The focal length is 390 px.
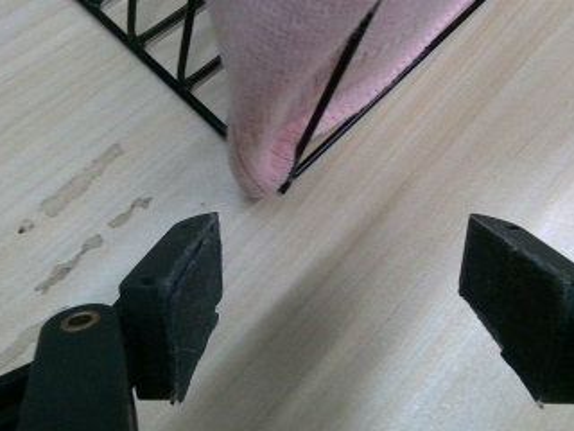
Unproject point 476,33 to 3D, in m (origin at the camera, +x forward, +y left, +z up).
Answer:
(0.187, -0.094, 0.091)

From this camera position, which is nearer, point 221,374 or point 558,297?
point 558,297

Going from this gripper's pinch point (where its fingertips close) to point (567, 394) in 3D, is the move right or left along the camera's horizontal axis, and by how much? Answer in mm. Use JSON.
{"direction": "right", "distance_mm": 36}

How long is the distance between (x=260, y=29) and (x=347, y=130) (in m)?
0.092

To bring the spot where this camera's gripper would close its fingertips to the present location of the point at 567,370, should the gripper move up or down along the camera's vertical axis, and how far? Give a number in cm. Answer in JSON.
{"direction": "down", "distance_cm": 2.2}

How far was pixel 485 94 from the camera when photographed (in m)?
0.177

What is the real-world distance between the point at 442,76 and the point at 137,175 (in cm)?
14.5

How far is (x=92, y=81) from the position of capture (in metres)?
0.176

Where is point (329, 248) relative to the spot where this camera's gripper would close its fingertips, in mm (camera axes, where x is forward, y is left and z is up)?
(43, 0, -7)

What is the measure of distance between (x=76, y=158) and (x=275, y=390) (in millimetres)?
122

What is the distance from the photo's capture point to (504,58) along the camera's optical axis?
0.183m

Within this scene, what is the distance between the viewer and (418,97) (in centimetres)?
17.6

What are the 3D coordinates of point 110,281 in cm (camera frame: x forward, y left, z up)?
(15.0, 6.7, -2.5)

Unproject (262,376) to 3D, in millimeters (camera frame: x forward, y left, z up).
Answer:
(140, 9, -58)

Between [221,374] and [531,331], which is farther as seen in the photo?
[221,374]

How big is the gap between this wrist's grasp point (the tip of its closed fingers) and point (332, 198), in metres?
0.051

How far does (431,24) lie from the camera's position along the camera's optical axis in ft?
0.580

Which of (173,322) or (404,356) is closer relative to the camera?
(173,322)

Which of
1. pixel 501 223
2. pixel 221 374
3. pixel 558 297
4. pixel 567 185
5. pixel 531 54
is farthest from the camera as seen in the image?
pixel 531 54

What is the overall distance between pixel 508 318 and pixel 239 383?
9.5 cm

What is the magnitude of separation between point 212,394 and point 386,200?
0.327 feet

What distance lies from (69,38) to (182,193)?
0.095 metres

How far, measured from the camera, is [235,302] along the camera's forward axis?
14.8cm

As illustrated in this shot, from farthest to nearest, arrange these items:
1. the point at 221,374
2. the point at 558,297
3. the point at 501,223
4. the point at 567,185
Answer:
the point at 567,185 > the point at 221,374 > the point at 501,223 > the point at 558,297

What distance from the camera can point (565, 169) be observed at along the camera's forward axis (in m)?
0.166

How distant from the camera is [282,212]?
159 millimetres

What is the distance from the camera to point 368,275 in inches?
5.96
